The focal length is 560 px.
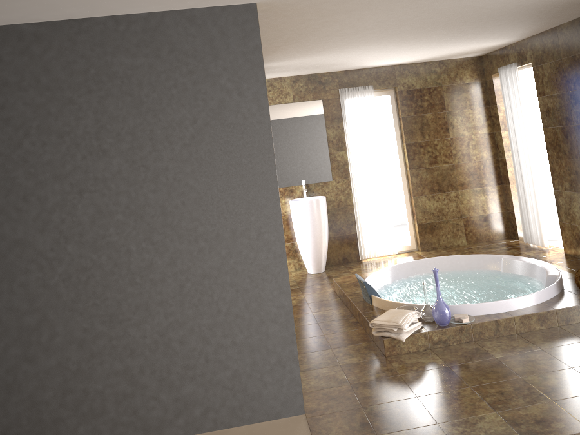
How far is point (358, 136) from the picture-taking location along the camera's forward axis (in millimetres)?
7327

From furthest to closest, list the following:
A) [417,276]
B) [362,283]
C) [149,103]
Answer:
[417,276] → [362,283] → [149,103]

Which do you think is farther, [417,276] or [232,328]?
[417,276]

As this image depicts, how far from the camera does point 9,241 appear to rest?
11.0 feet

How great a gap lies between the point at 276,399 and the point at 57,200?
5.71ft

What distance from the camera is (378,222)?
7458 mm

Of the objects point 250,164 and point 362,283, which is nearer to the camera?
point 250,164

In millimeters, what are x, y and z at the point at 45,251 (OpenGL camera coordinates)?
(-1417, -183, -3376)

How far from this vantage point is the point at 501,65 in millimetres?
6958

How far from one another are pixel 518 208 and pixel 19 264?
20.2 ft

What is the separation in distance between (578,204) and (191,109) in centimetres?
459

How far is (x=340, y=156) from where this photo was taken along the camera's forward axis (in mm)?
7366

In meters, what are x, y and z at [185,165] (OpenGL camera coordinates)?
(-0.64, 0.31, -3.41)

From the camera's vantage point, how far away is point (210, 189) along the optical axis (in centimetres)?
344

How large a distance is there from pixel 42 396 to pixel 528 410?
2.69m

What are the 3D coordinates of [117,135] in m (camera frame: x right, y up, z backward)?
(-1.04, 0.49, -3.34)

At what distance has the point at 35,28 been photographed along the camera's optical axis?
10.6 feet

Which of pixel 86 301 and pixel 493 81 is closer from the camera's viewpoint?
pixel 86 301

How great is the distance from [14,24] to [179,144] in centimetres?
123

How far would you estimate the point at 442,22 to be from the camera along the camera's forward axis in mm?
4725

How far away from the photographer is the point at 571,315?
4.44 meters

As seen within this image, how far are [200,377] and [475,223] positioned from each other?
16.9 feet

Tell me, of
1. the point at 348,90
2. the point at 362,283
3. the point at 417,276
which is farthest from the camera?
the point at 348,90
